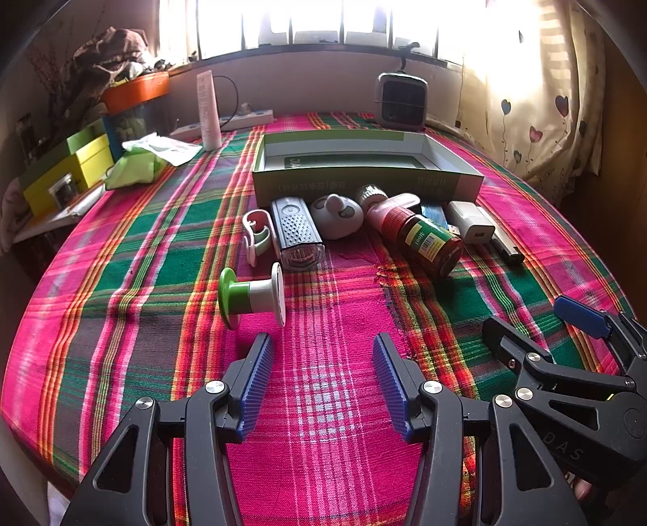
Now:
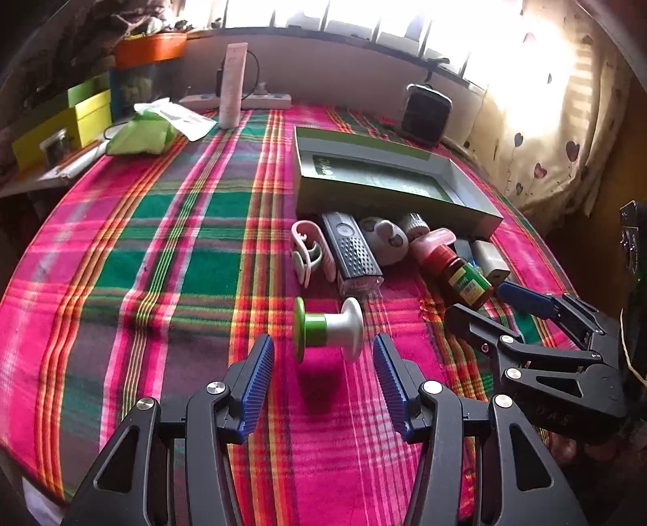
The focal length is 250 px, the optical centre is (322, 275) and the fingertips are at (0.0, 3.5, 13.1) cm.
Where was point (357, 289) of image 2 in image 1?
[303, 261]
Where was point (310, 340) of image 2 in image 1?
[234, 305]
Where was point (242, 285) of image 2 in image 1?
[202, 273]
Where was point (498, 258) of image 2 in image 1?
[479, 216]
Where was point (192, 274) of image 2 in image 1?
[164, 270]
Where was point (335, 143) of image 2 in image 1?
[307, 142]
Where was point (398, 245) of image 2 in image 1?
[349, 216]
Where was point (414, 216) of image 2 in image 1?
[369, 187]
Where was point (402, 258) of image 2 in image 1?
[357, 229]
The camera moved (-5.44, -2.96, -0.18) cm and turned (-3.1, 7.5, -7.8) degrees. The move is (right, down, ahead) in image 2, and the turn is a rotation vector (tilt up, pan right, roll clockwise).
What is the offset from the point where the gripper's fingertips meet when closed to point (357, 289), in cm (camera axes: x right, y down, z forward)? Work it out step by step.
In image 1: (303, 261)
Lens distortion: small
Corrected for the turn = (303, 261) rotated by (3.1, -7.5, 7.8) degrees = (273, 242)
Shift in x = 273 - 357 = -84 px
Pixels from centre = 273 - 322 = -49 px
Depth = (focal length * move right - pixels from centre * move ahead) / shift = (250 * (-5.44) - (-49) * (-0.18)) / (-84) = (-1360 - 8.82) / (-84) = -1368.82 / (-84) = 16.3 cm
Right of the camera = (x - centre x) * depth / focal length = (357 - 322) * 16.3 / 250 = 2.3 cm
Down from the camera = (y - centre y) * depth / focal length = (289 - 275) * 16.3 / 250 = 0.9 cm
Offset = (right, down, depth) - fingertips = (2.3, 0.9, 16.3) - (0.0, 3.5, 13.1) = (2.3, -2.6, 3.2) cm
Between the fingers? no
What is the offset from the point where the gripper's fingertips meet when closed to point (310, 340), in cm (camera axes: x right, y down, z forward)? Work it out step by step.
In image 1: (234, 305)
Lens distortion: small
Corrected for the turn = (234, 305) rotated by (3.1, -7.5, 7.8) degrees = (193, 278)
Shift in x = 193 - 310 = -117 px
Pixels from centre = 193 - 322 = -129 px
Depth = (focal length * move right - pixels from centre * move ahead) / shift = (250 * (-5.44) - (-129) * (-0.18)) / (-117) = (-1360 - 23.22) / (-117) = -1383.22 / (-117) = 11.8 cm
Right of the camera = (x - centre x) * depth / focal length = (310 - 322) * 11.8 / 250 = -0.6 cm
Down from the camera = (y - centre y) * depth / focal length = (340 - 275) * 11.8 / 250 = 3.1 cm
Offset = (right, down, depth) - fingertips = (-0.6, 3.1, 11.8) - (0.0, 3.5, 13.1) = (-0.6, -0.4, -1.3) cm
Between the fingers? yes
